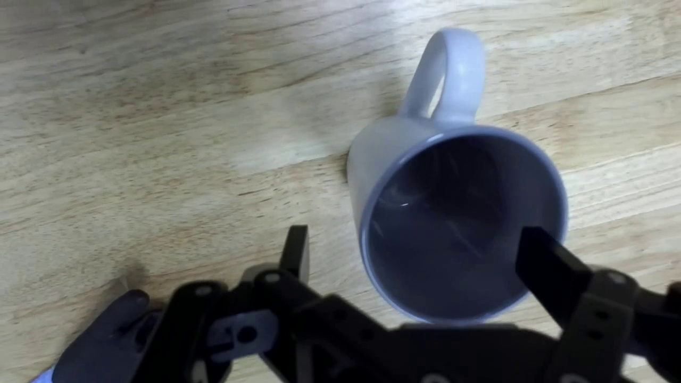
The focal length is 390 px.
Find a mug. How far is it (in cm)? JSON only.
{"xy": [455, 182], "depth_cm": 24.8}
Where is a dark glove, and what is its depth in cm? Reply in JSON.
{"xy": [100, 358], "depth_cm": 27.9}
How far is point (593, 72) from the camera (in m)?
0.268
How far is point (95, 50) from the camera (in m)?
0.238
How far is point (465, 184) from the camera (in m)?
0.233
